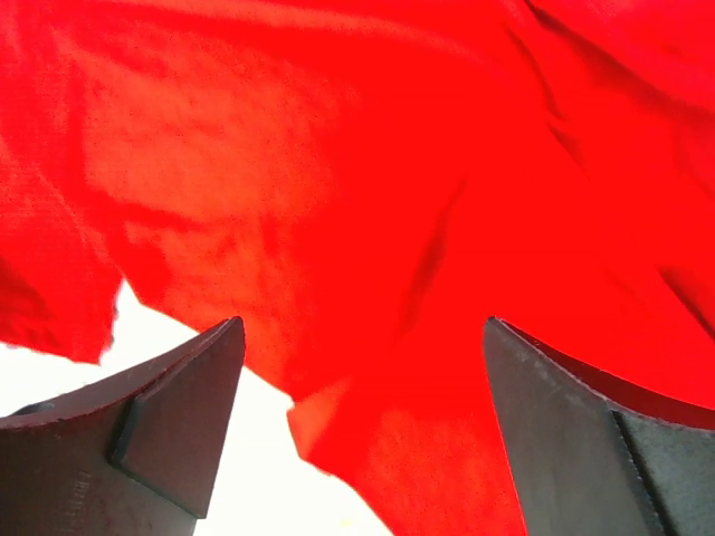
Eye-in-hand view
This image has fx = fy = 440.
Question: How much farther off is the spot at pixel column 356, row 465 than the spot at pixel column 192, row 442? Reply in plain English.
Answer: Seen from the camera, the spot at pixel column 356, row 465 lies further off than the spot at pixel column 192, row 442 by about 14.8 cm.

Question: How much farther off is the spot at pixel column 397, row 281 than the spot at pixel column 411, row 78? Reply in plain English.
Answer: Seen from the camera, the spot at pixel column 397, row 281 lies further off than the spot at pixel column 411, row 78 by about 2.8 cm.

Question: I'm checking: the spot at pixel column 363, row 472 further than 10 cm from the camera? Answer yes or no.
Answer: yes

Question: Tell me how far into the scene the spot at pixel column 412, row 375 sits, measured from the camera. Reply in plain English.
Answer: In camera coordinates, the spot at pixel column 412, row 375 has a depth of 22.5 cm.

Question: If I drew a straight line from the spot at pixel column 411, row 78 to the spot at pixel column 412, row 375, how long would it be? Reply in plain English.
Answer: Measured point to point, the spot at pixel column 411, row 78 and the spot at pixel column 412, row 375 are 14.1 cm apart.

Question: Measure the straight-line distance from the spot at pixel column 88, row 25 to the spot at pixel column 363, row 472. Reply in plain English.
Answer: The 3D distance between the spot at pixel column 88, row 25 and the spot at pixel column 363, row 472 comes to 28.7 cm.

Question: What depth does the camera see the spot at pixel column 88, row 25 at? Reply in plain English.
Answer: Seen from the camera, the spot at pixel column 88, row 25 lies at a depth of 23.0 cm.

